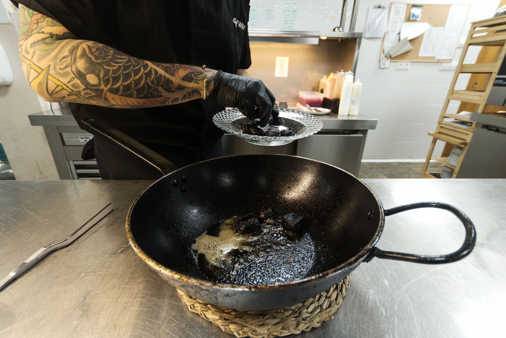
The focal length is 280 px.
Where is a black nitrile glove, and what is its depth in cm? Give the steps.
Location: (244, 96)
Endpoints: (214, 81), (279, 113)
Size in the image = √((279 - 214)² + (113 - 81)²) = 72 px
Real size ≈ 15.1 cm
Distance = focal length · real size / size in the image = 280 · 15.1 / 72 = 58.7 cm
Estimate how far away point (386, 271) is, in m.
0.450
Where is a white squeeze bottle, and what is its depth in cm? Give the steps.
Location: (346, 94)
Endpoints: (342, 114), (350, 71)
Size in the image = √((350 - 342)² + (114 - 71)²) = 44 px
Real size ≈ 20.0 cm
Distance = focal length · real size / size in the image = 280 · 20.0 / 44 = 127.3 cm
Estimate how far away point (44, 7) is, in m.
0.476
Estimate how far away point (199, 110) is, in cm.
68.1
